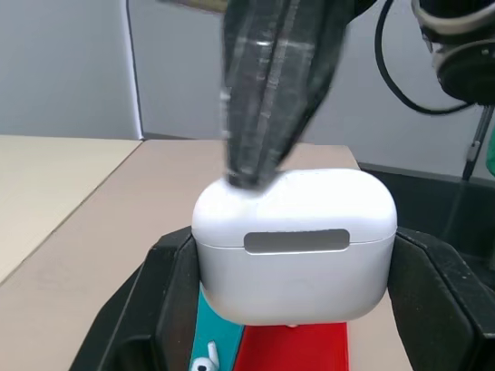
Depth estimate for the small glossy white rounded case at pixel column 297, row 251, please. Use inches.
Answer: Around 3.3 inches
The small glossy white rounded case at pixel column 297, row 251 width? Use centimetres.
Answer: Around 4.7 centimetres
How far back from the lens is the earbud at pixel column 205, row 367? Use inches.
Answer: Around 9.3 inches
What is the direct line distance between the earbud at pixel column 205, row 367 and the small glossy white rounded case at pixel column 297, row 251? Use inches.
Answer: Around 7.2 inches
